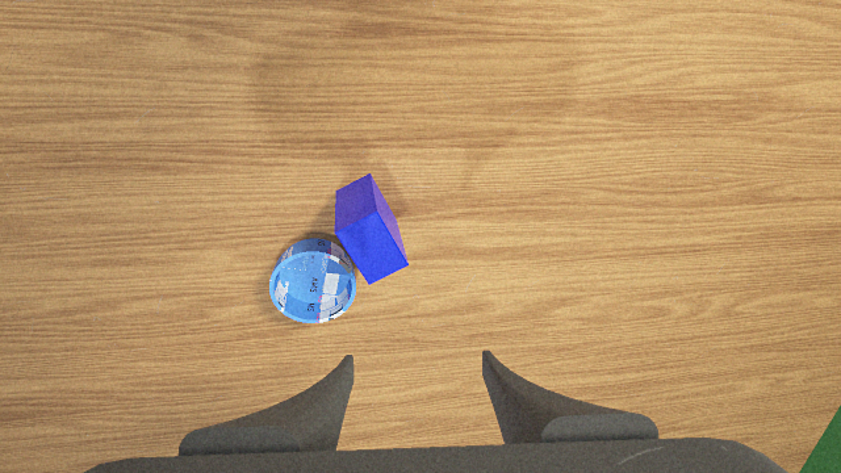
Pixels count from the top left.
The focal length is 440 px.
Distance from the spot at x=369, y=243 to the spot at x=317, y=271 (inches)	3 inches
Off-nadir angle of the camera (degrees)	28 deg
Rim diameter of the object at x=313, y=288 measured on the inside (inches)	2 inches
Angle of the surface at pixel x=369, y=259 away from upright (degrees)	90 deg
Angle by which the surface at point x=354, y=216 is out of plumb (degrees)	1 deg
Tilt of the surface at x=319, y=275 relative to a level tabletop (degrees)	0 deg
